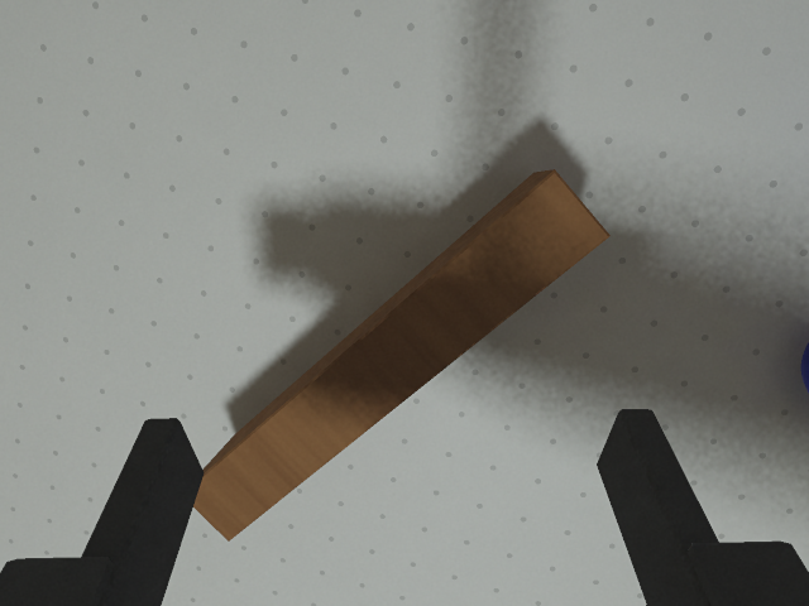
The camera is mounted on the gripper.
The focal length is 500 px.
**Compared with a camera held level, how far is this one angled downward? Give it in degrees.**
75°.

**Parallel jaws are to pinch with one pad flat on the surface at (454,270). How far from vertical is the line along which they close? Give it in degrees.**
1°.

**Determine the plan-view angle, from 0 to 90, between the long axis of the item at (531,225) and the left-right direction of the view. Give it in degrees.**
42°.

